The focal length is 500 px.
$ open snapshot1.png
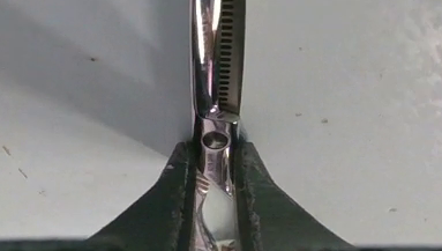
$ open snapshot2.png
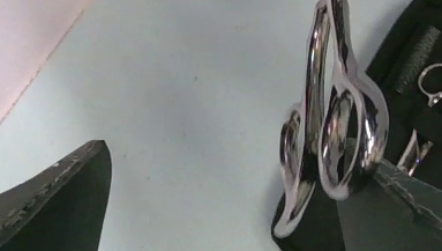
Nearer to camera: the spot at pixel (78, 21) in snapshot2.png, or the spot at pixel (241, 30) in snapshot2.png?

That would be the spot at pixel (241, 30) in snapshot2.png.

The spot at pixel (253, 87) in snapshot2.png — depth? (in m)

Close to 0.446 meters.

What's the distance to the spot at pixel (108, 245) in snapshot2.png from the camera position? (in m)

0.494 meters.

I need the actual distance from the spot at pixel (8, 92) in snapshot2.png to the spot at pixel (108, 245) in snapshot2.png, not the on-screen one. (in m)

Close to 0.324 meters.

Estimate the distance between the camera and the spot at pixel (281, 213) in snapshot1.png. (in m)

Somewhere near 0.090 meters.

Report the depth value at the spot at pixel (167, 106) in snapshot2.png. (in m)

0.506 meters.

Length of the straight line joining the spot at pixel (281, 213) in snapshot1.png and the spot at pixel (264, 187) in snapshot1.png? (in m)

Around 0.014 meters.

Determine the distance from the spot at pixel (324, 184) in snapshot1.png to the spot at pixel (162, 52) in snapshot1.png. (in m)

Looks like 0.074 meters.

